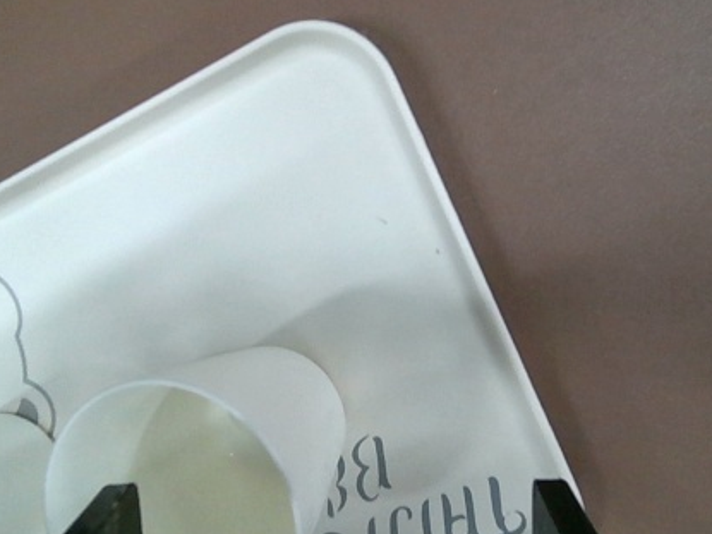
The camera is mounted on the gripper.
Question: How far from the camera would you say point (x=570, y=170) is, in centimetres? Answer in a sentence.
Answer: Its depth is about 22.5 cm.

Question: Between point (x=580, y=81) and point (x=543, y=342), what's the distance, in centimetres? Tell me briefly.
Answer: 9.1 cm or so.

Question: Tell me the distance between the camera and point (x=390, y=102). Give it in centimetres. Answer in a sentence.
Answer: I'd estimate 23.1 cm.

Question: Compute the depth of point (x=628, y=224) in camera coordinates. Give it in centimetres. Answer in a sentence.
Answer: The camera is 22.2 cm from point (x=628, y=224).

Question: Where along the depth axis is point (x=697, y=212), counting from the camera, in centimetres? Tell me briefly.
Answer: Maybe 21.6 cm.

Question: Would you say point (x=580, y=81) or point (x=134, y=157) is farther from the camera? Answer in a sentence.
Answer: Point (x=134, y=157), it's more distant.

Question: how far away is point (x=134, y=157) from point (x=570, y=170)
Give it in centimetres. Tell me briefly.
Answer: Around 16.4 cm, point to point.

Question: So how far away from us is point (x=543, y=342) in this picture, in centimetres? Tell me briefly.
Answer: Approximately 23.4 cm.

